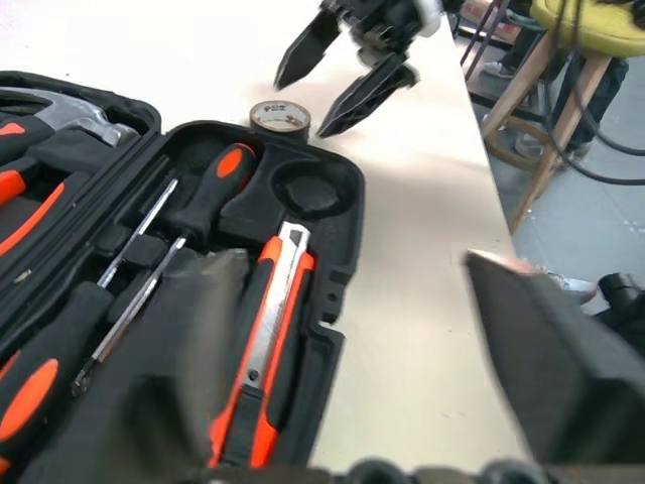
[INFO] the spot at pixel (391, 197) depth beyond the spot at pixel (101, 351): 5.0 in
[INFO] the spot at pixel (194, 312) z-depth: 3.1 in
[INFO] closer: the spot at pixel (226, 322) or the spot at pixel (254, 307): the spot at pixel (226, 322)
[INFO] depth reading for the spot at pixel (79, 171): 8.8 in
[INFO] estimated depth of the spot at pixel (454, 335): 8.9 in
